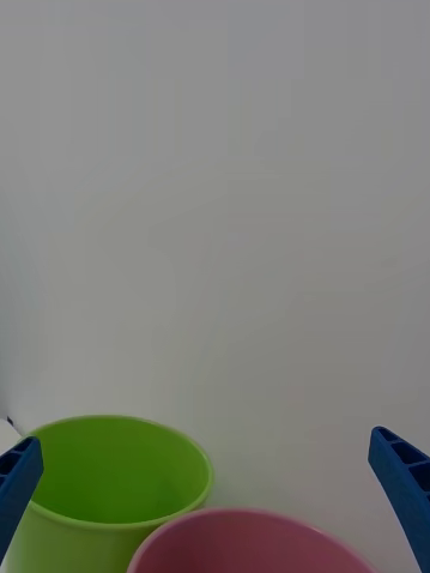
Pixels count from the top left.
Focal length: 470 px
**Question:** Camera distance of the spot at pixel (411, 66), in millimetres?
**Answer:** Approximately 331 mm.

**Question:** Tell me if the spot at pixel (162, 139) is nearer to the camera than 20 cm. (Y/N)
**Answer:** N.

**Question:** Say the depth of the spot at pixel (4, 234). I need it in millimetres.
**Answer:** Approximately 844 mm.

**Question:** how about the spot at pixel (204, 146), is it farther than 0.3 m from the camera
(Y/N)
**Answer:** Y.

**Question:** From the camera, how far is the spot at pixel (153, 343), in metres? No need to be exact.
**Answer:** Approximately 0.54 m.

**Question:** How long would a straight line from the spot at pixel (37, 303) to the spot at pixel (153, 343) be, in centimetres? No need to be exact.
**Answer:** Approximately 31 cm.

